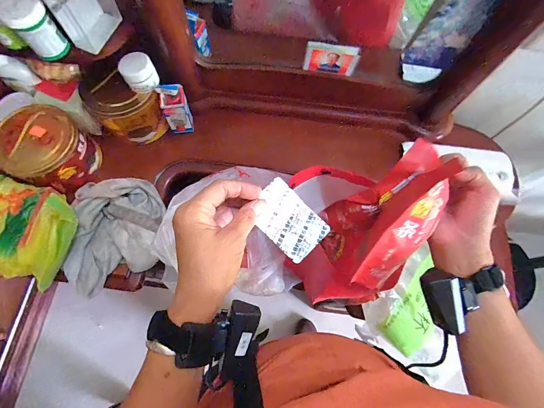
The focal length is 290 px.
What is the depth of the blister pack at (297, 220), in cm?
32.9
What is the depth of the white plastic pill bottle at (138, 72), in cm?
50.0
